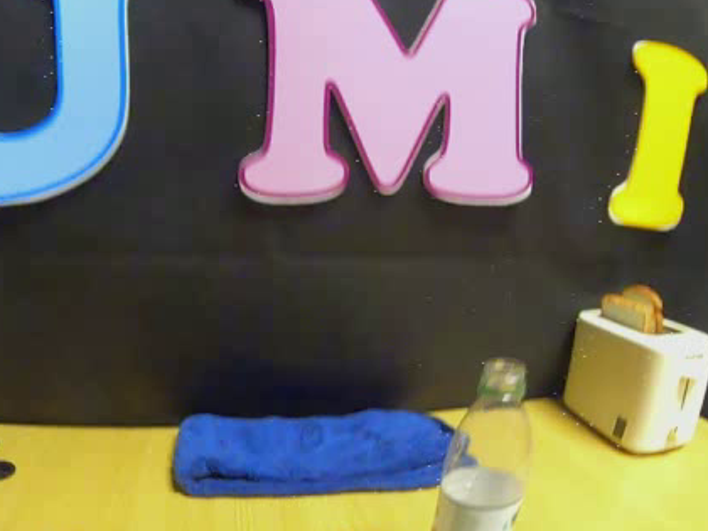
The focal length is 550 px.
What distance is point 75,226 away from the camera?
530mm

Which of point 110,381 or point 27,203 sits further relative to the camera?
point 110,381

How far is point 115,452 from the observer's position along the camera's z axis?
1.992 ft

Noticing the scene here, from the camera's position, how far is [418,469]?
0.588m

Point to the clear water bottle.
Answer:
[481,491]

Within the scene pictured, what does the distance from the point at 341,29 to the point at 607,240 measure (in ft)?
1.562

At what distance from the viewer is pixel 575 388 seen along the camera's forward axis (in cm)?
76.4

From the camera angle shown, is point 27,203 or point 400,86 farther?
point 400,86

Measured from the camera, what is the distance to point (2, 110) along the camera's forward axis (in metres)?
0.456

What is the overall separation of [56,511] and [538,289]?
664 millimetres

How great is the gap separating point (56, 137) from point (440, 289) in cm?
48.6

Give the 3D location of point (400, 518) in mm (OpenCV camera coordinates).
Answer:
(63, 290, 511)

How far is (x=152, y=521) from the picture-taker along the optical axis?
464mm

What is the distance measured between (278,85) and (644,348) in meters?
0.547

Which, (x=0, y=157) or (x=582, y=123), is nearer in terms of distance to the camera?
(x=0, y=157)

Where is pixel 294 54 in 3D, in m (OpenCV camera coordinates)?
(-0.050, -0.251, 0.537)

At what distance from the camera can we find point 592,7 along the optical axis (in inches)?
24.22

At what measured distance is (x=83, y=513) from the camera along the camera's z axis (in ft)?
1.494
